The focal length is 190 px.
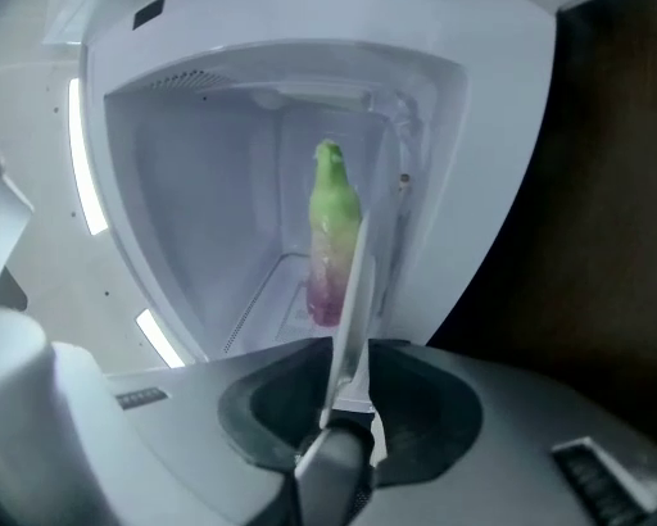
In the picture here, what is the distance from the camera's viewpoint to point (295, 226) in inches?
14.94

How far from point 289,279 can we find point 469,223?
32.5 centimetres

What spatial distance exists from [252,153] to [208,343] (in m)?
0.235

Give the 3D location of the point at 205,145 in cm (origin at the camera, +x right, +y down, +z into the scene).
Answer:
(-11.5, -10.4, 14.6)

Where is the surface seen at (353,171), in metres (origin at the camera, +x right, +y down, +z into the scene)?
(0.040, -0.153, 0.301)

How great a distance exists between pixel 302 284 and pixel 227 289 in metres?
0.150

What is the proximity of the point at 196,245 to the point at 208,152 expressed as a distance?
3.49 inches

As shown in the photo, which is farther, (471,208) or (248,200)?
(248,200)

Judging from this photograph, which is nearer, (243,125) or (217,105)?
(217,105)

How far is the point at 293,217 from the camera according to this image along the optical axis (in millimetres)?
367

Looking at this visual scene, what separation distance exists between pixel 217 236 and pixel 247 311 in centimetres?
12.7

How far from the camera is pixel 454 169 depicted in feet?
0.176

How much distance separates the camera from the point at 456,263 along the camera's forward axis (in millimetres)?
74

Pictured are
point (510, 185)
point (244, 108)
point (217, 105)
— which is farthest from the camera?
point (244, 108)

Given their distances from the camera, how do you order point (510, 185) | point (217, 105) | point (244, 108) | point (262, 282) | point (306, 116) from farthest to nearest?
point (262, 282), point (306, 116), point (244, 108), point (217, 105), point (510, 185)

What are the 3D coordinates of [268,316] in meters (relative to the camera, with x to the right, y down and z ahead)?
(-0.092, 0.082, 0.294)

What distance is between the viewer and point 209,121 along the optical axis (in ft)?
0.453

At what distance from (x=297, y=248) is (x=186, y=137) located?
29.8 cm

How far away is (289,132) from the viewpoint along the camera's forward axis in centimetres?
26.7

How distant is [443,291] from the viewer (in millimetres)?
85

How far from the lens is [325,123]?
255mm

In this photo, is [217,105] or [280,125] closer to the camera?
[217,105]

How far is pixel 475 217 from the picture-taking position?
0.061 metres
